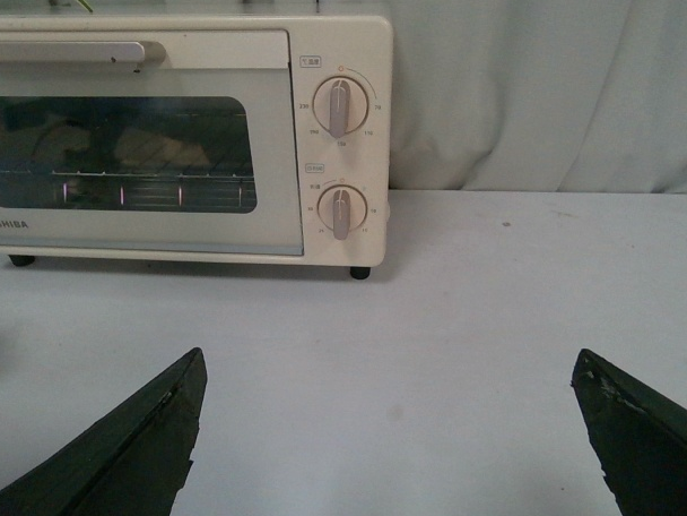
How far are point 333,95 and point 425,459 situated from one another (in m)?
0.221

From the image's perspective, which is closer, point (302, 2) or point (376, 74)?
point (376, 74)

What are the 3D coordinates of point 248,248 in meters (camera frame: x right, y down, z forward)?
(-0.076, -0.008, 0.357)

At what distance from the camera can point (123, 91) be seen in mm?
298

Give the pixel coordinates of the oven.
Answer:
(141, 140)

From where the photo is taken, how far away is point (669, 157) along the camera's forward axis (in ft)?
1.662

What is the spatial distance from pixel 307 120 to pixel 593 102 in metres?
0.341

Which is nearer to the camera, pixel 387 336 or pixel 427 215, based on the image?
pixel 387 336

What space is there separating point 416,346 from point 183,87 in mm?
238

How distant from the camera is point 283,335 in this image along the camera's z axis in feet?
1.095

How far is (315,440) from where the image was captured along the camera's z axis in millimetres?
256

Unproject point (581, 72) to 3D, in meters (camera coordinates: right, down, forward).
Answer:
(0.241, -0.187, 0.452)

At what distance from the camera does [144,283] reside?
0.392 metres

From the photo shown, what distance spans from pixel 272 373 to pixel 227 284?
0.118 metres

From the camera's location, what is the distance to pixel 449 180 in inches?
21.53

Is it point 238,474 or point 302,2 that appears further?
point 302,2

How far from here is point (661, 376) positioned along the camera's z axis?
0.301 metres

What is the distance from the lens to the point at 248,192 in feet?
1.098

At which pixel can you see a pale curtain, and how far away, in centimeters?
[547,84], 46.1 centimeters
